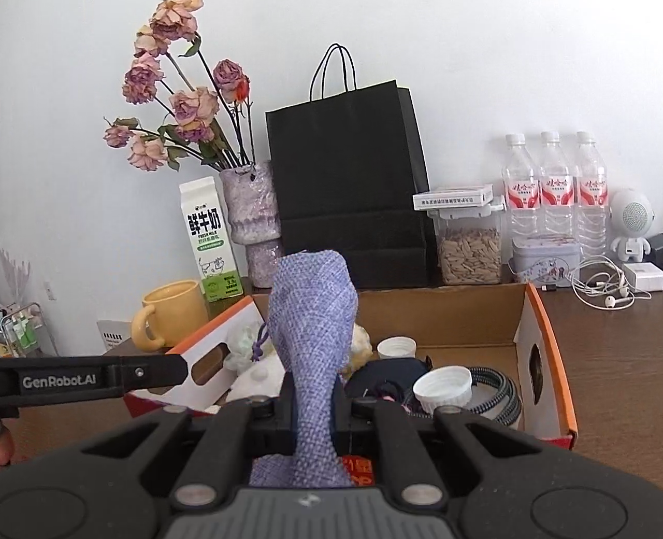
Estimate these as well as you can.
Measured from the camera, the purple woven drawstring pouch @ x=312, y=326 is 12.7cm away.
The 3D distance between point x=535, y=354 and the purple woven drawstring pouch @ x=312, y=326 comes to 23.6cm.
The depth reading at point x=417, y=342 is 41.3cm.
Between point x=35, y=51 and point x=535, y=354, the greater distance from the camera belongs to point x=35, y=51.
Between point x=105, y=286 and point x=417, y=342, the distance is 115.5cm.
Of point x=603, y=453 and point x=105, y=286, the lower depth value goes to point x=603, y=453.
